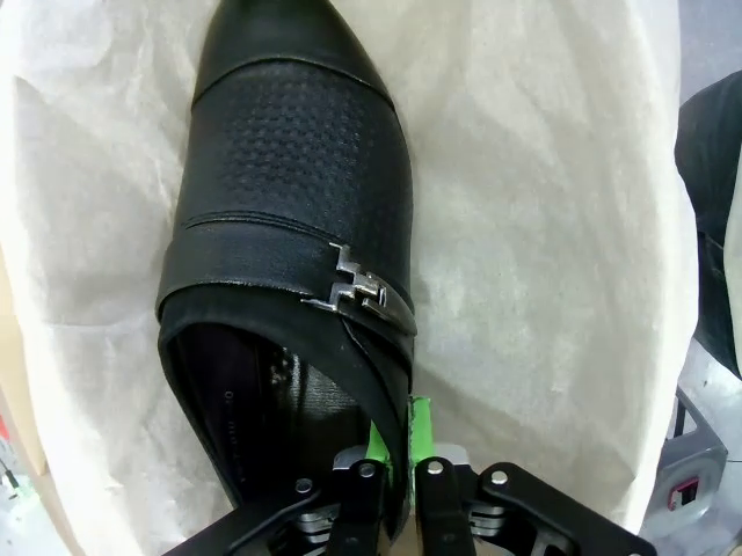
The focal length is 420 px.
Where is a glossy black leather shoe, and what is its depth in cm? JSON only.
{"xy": [284, 304], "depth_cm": 11.3}
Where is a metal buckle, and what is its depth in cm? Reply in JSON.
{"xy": [377, 295], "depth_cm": 12.6}
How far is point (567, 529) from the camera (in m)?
0.082
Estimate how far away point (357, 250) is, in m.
0.129
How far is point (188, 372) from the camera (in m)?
0.126
